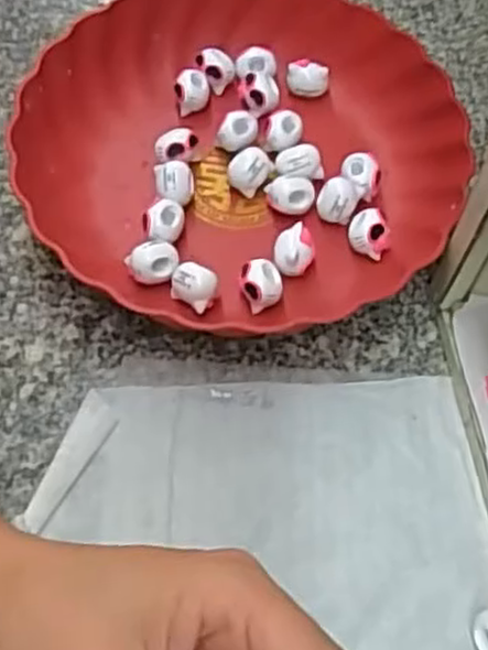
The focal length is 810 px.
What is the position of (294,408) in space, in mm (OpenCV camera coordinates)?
(25, 41, 404)

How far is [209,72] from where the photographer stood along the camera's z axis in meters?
0.499

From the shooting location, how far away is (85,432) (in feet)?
1.299

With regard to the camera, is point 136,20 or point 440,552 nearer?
point 440,552

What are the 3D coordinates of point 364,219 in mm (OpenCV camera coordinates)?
(65, -57, 436)

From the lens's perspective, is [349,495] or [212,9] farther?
[212,9]

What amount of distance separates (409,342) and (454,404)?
0.138 ft

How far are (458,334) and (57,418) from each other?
0.204 m

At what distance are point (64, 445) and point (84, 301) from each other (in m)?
0.083

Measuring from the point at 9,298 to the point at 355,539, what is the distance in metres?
0.218

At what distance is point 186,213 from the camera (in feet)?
1.520

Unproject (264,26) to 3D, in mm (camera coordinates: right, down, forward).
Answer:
(13, -186, 495)

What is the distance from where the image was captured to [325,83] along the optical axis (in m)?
0.500

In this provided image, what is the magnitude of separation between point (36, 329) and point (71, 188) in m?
0.090

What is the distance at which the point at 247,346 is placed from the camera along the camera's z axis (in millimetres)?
424

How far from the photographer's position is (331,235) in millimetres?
455

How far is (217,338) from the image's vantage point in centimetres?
42.6

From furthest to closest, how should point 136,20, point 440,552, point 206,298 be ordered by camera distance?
point 136,20 > point 206,298 > point 440,552

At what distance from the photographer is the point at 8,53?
528 millimetres

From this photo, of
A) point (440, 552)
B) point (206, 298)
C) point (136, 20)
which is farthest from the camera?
point (136, 20)

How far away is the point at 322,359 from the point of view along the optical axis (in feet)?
1.389

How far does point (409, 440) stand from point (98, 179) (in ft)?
0.767

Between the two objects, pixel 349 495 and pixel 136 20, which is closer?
pixel 349 495
